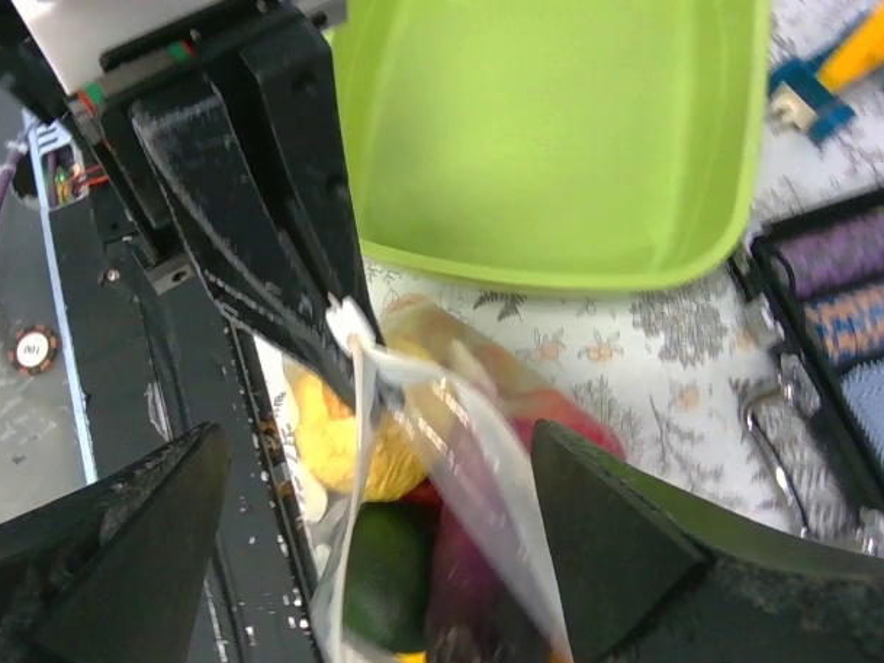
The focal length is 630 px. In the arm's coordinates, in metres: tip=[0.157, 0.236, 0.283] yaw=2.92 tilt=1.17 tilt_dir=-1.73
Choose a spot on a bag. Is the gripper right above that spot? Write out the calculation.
Bag: at (437, 573)
Going straight down, the gripper lands at: (420, 476)
Gap right in the image ~ 0.006 m
Gap up in the image ~ -0.037 m
Image right, in the arm's axes = (cos(yaw), sin(yaw)) = (cos(2.92), sin(2.92)) = (-0.976, 0.220)
Image up, in the arm's axes = (-sin(yaw), cos(yaw)) = (-0.220, -0.976)
Move = gap right * image right + gap up * image up = 0.006 * (-0.976, 0.220) + (-0.037) * (-0.220, -0.976) = (0.002, 0.037) m
Goal = tip + move = (0.157, 0.236) + (0.002, 0.037) = (0.159, 0.273) m
Distance to move = sqrt(0.002**2 + 0.037**2) = 0.037 m
Lined up (within 0.02 m)? 0.037 >= 0.02, so no
